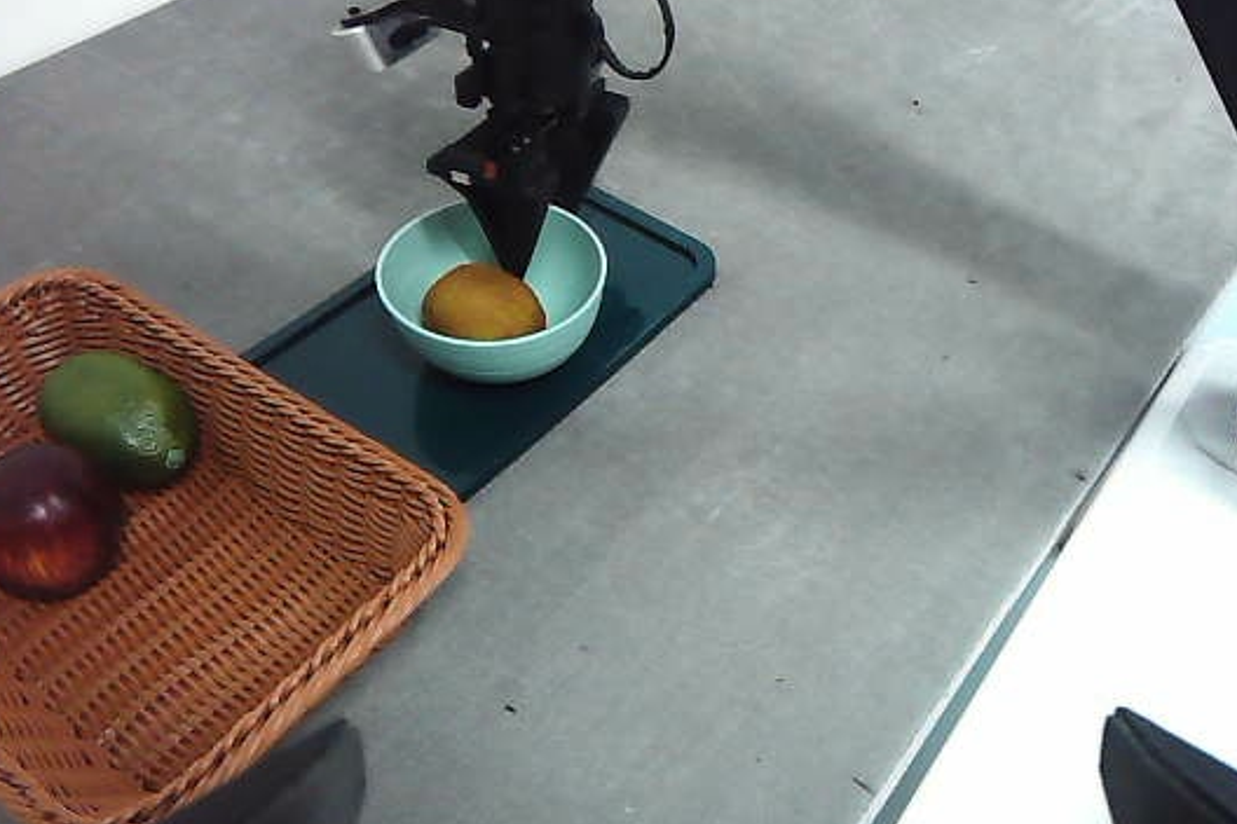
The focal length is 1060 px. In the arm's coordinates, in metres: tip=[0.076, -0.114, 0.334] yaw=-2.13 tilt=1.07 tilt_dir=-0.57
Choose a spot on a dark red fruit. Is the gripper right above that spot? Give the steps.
Dark red fruit: pixel (45, 523)
Spot straight below the gripper: below the image
Offset right in the image ≈ -0.290 m
Offset up in the image ≈ 0.229 m
Image right, in the arm's axes = (cos(yaw), sin(yaw)) = (cos(-2.13), sin(-2.13)) = (-0.531, -0.848)
Image up, in the arm's axes = (-sin(yaw), cos(yaw)) = (0.848, -0.531)
Move = offset right × image right + offset up × image up = -0.290 × (-0.531, -0.848) + 0.229 × (0.848, -0.531) = (0.348, 0.124) m
Goal = tip + move = (0.076, -0.114) + (0.348, 0.124) = (0.424, 0.010) m
Distance to move = √(0.348² + 0.124²) = 0.369 m
Lined up (within 0.02 m)? 0.369 ≥ 0.02, so no
